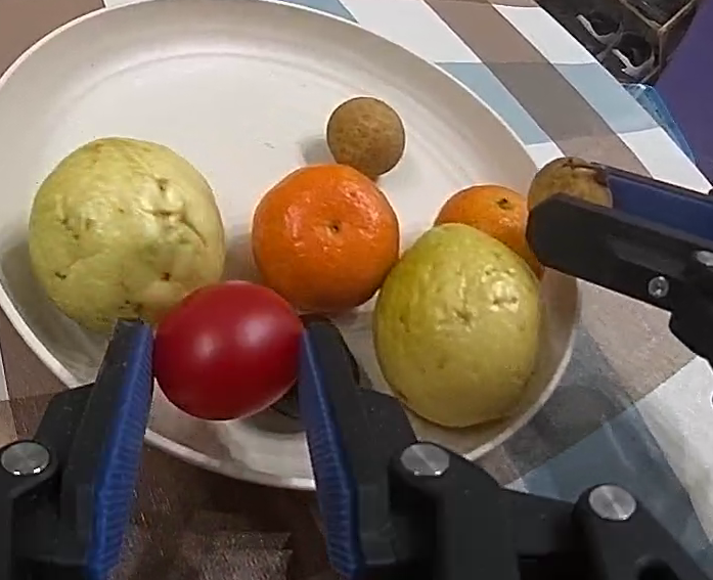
**Question:** Of the two, the point at (x=468, y=207) and the point at (x=317, y=101), which one is farther back?
**Answer:** the point at (x=317, y=101)

**Question:** Next, the distance between the point at (x=317, y=101) and the point at (x=448, y=94). Roughly is fine. Spell it out.
**Answer:** two inches

**Question:** what depth is the point at (x=554, y=80) at
Roughly is fine. Spell it out.
**Answer:** fourteen inches

